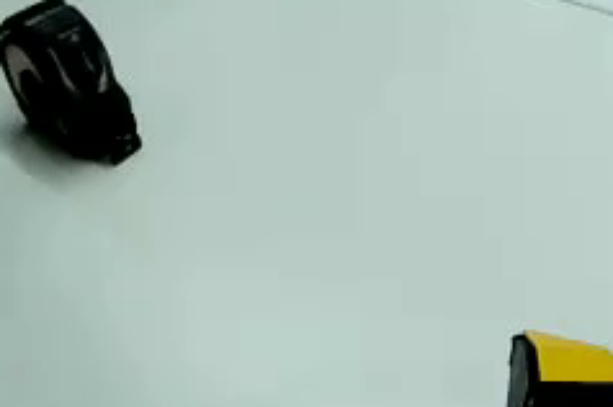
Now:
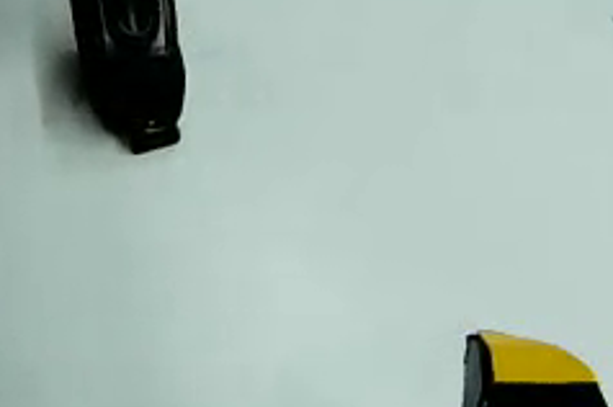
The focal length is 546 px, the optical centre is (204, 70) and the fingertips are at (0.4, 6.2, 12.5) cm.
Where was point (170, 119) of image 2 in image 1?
[133, 131]
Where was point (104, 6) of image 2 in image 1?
[60, 60]
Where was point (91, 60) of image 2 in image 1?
[55, 111]
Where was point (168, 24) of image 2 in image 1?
[106, 63]
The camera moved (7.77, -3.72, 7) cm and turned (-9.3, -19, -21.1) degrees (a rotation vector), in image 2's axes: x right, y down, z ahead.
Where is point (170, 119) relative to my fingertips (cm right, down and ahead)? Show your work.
Same point in image 1: (133, 131)
Lens distortion: small
Corrected for the turn = (133, 131) rotated by (9.3, 19, 21.1) degrees = (311, 47)
Parallax in x = 311 - 170 = 141 px
Pixels from centre = 311 - 204 = 107 px
Depth = (focal length * move right - pixels from centre * move ahead) / parallax = (546 * 7.77 - 107 * 7) / 141 = (4242.42 - 749) / 141 = 3493.42 / 141 = 24.8 cm
Right of the camera = (x - centre x) * depth / focal length = (170 - 204) * 24.8 / 546 = -1.5 cm
Down from the camera = (y - centre y) * depth / focal length = (119 - 70) * 24.8 / 546 = 2.2 cm
From the fingertips = (right, down, depth) - fingertips = (-1.5, 2.2, 24.8) - (0.4, 6.2, 12.5) = (-1.9, -4.0, 12.3) cm
Between the fingers? no
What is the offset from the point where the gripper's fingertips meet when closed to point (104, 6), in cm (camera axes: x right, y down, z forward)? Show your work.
Same point in image 1: (60, 60)
Lens distortion: small
Corrected for the turn = (60, 60) rotated by (9.3, 19, 21.1) degrees = (269, -45)
Parallax in x = 269 - 104 = 165 px
Pixels from centre = 269 - 204 = 65 px
Depth = (focal length * move right - pixels from centre * move ahead) / parallax = (546 * 7.77 - 65 * 7) / 165 = (4242.42 - 455) / 165 = 3787.42 / 165 = 23.0 cm
Right of the camera = (x - centre x) * depth / focal length = (104 - 204) * 23.0 / 546 = -4.2 cm
Down from the camera = (y - centre y) * depth / focal length = (6 - 70) * 23.0 / 546 = -2.7 cm
From the fingertips = (right, down, depth) - fingertips = (-4.2, -2.7, 23.0) - (0.4, 6.2, 12.5) = (-4.6, -8.9, 10.5) cm
Between the fingers? no
